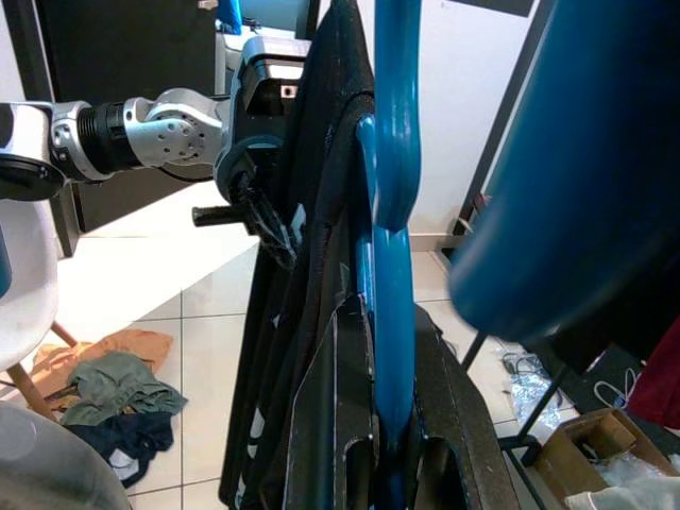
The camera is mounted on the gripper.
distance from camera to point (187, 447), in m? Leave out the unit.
1.042
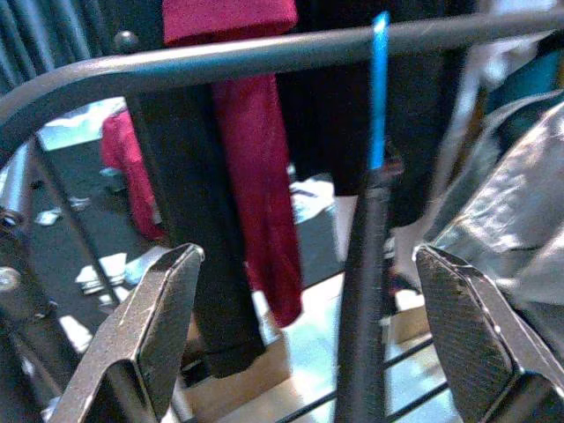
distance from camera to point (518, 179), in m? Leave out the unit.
0.329
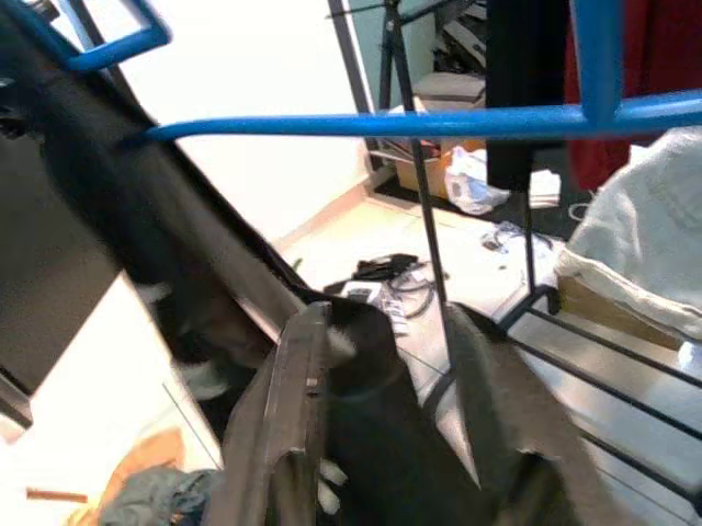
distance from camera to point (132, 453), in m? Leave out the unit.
1.220
